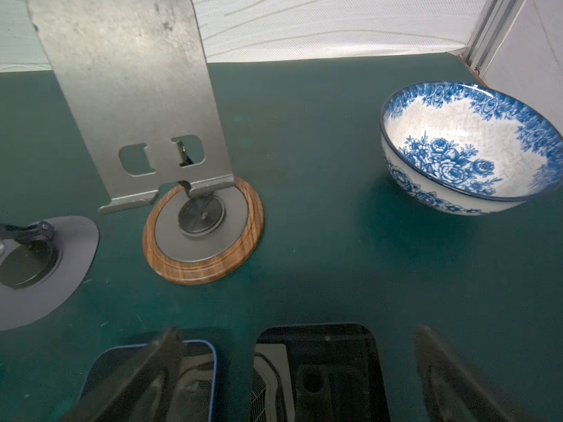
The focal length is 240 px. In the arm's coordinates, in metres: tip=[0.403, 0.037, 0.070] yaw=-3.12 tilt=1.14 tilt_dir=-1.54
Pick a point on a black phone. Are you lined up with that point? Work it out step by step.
Black phone: pixel (317, 373)
Spot straight below the gripper: (294, 362)
Error right in the image ≈ 0.013 m
Error up in the image ≈ -0.005 m
Image right, in the arm's axes = (cos(yaw), sin(yaw)) = (cos(-3.12), sin(-3.12)) = (-1.000, -0.022)
Image up, in the arm's axes = (-sin(yaw), cos(yaw)) = (0.022, -1.000)
Move = error right × image right + error up × image up = 0.013 × (-1.000, -0.022) + (-0.005) × (0.022, -1.000) = (-0.013, 0.005) m
Target = tip + move = (0.403, 0.037) + (-0.013, 0.005) = (0.390, 0.042) m
Distance to move = √((-0.013)² + 0.005²) = 0.014 m
Lined up (within 0.02 m)? 0.014 < 0.02, so yes
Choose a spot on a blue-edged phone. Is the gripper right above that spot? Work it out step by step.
Blue-edged phone: pixel (198, 368)
Spot straight below the gripper: (294, 362)
Error right in the image ≈ -0.055 m
Error up in the image ≈ -0.003 m
Image right, in the arm's axes = (cos(yaw), sin(yaw)) = (cos(-3.12), sin(-3.12)) = (-1.000, -0.022)
Image up, in the arm's axes = (-sin(yaw), cos(yaw)) = (0.022, -1.000)
Move = error right × image right + error up × image up = -0.055 × (-1.000, -0.022) + (-0.003) × (0.022, -1.000) = (0.055, 0.004) m
Target = tip + move = (0.403, 0.037) + (0.055, 0.004) = (0.458, 0.041) m
Distance to move = √(0.055² + 0.004²) = 0.055 m
Lined up (within 0.02 m)? 0.055 ≥ 0.02, so no
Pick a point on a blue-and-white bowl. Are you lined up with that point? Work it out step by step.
Blue-and-white bowl: pixel (423, 197)
Spot straight below the gripper: (294, 362)
Error right in the image ≈ 0.092 m
Error up in the image ≈ 0.087 m
Image right, in the arm's axes = (cos(yaw), sin(yaw)) = (cos(-3.12), sin(-3.12)) = (-1.000, -0.022)
Image up, in the arm's axes = (-sin(yaw), cos(yaw)) = (0.022, -1.000)
Move = error right × image right + error up × image up = 0.092 × (-1.000, -0.022) + 0.087 × (0.022, -1.000) = (-0.090, -0.089) m
Target = tip + move = (0.403, 0.037) + (-0.090, -0.089) = (0.313, -0.052) m
Distance to move = √((-0.090)² + (-0.089)²) = 0.127 m
Lined up (within 0.02 m)? 0.127 ≥ 0.02, so no
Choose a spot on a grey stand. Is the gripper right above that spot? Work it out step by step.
Grey stand: pixel (131, 91)
Spot straight below the gripper: (294, 362)
Error right in the image ≈ -0.079 m
Error up in the image ≈ 0.097 m
Image right, in the arm's axes = (cos(yaw), sin(yaw)) = (cos(-3.12), sin(-3.12)) = (-1.000, -0.022)
Image up, in the arm's axes = (-sin(yaw), cos(yaw)) = (0.022, -1.000)
Move = error right × image right + error up × image up = -0.079 × (-1.000, -0.022) + 0.097 × (0.022, -1.000) = (0.081, -0.095) m
Target = tip + move = (0.403, 0.037) + (0.081, -0.095) = (0.484, -0.058) m
Distance to move = √(0.081² + (-0.095)²) = 0.125 m
Lined up (within 0.02 m)? 0.125 ≥ 0.02, so no
